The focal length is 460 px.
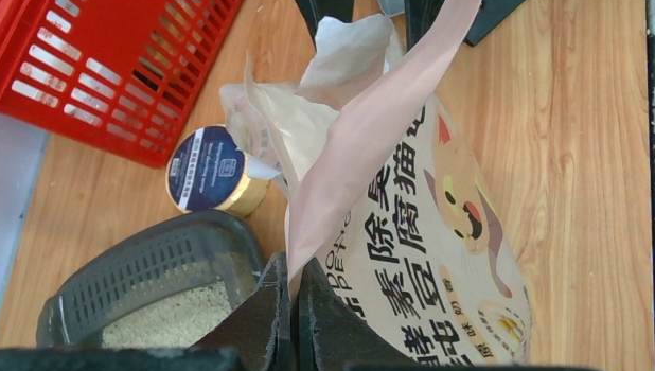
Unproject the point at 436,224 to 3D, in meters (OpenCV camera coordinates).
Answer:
(0.059, 0.021, 0.253)

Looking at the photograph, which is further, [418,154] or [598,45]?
[598,45]

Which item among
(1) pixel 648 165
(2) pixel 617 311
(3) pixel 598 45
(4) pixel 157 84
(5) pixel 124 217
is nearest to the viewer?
(2) pixel 617 311

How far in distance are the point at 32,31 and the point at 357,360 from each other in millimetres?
381

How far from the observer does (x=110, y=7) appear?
0.404 m

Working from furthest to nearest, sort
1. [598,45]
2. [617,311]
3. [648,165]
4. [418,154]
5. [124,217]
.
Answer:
1. [124,217]
2. [598,45]
3. [648,165]
4. [617,311]
5. [418,154]

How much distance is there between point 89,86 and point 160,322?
0.787 ft

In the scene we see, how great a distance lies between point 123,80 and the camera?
0.440 m

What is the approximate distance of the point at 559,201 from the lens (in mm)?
380

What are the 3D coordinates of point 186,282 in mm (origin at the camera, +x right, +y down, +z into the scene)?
(-126, 86, 396)

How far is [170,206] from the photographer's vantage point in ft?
1.704

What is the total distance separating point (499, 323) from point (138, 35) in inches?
15.90

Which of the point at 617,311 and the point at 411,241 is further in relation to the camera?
the point at 617,311

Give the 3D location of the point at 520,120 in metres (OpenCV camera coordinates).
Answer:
(0.167, -0.056, 0.412)

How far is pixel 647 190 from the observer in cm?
36.1

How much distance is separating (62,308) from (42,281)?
0.524ft

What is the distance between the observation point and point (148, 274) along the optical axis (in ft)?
1.351

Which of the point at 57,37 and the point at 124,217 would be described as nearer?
the point at 57,37

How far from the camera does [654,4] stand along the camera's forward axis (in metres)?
0.403

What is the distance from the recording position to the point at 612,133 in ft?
1.256

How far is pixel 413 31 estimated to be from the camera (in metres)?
0.218

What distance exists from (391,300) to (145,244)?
1.004 ft

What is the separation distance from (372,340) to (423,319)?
125 millimetres
